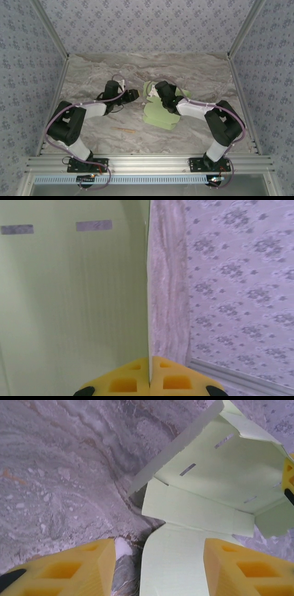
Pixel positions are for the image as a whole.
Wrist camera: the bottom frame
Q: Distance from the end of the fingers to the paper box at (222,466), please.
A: Around 0.14 m
